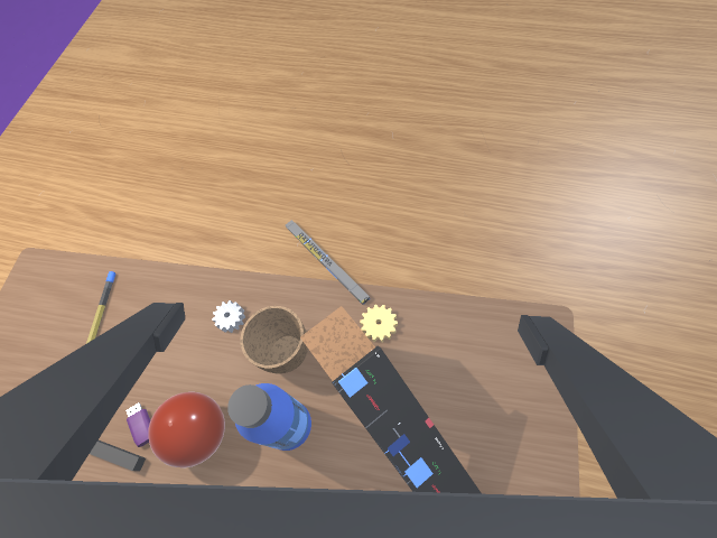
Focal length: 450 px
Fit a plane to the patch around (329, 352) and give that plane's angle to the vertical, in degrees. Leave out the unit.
90
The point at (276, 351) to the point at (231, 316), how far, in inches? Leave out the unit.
2.5
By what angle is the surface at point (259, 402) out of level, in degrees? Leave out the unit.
0
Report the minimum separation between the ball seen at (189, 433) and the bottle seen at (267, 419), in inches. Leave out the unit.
1.2
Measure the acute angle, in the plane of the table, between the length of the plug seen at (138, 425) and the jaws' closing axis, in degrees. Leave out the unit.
56
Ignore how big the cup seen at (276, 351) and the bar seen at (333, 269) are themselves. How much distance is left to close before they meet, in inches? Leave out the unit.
2.7
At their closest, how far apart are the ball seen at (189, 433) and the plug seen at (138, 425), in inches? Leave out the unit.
0.8
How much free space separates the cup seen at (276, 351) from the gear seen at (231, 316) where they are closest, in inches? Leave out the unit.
1.4
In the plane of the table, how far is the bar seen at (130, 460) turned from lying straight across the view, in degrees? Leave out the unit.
18
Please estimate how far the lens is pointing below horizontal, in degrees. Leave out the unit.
64
